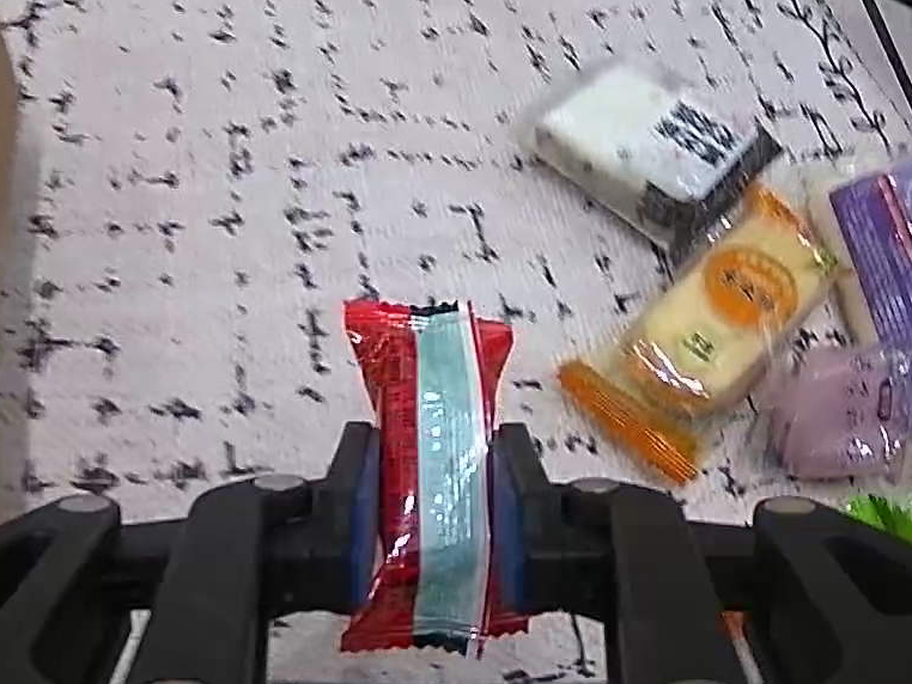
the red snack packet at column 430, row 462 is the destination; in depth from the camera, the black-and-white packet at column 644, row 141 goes closer
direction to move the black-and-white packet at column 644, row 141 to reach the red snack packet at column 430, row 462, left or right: left
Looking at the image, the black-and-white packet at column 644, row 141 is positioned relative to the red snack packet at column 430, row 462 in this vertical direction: up.
